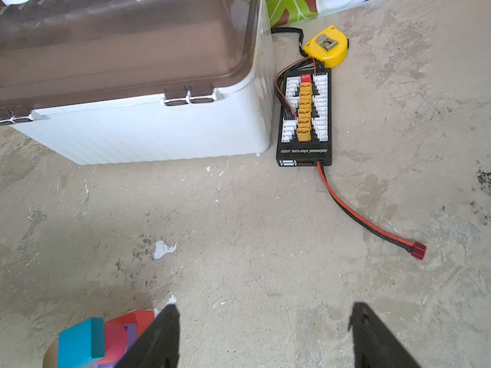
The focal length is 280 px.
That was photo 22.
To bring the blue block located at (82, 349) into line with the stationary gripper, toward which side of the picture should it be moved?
Right.
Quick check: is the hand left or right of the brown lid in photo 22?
Right.
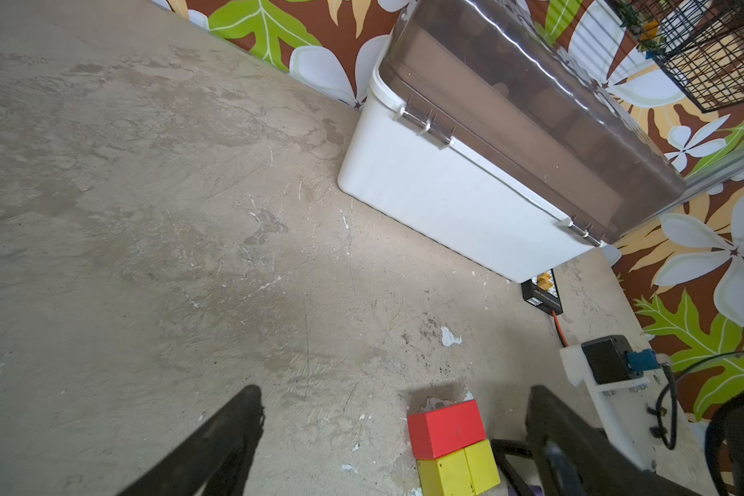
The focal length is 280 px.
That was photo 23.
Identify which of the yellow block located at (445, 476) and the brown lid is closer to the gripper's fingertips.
The yellow block.
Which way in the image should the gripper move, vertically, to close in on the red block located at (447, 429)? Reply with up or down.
Down.
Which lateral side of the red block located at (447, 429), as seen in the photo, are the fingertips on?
Left.
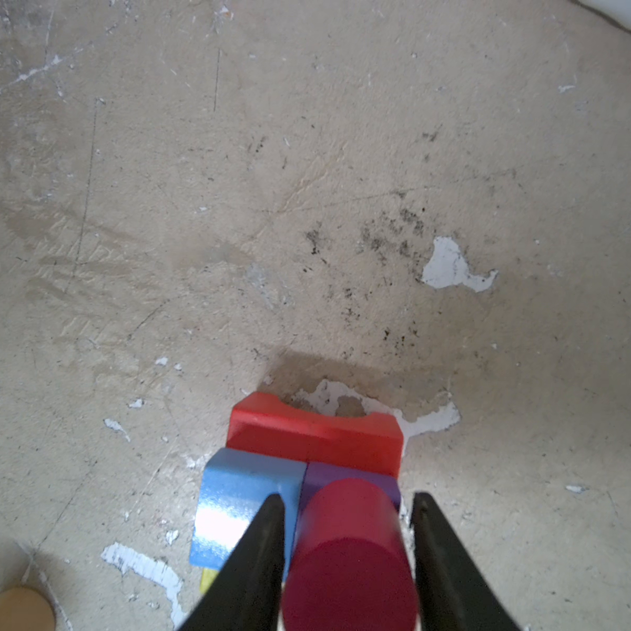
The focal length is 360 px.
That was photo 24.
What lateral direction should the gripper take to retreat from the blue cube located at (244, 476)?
Right.
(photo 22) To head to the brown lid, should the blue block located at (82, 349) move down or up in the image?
Up.
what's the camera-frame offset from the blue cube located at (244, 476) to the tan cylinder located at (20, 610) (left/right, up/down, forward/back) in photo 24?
10.0 cm left, then 6.5 cm down, then 3.5 cm forward.
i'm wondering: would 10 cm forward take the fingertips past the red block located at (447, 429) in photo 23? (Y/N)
Y.
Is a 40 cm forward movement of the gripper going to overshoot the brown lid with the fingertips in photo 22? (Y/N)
Y.
